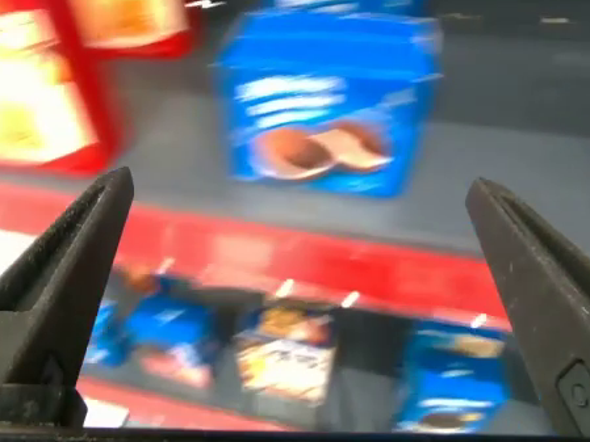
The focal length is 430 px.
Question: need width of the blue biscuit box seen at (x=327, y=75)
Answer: Close to 4.6 inches.

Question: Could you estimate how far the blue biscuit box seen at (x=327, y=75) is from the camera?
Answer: 9.3 inches, roughly.

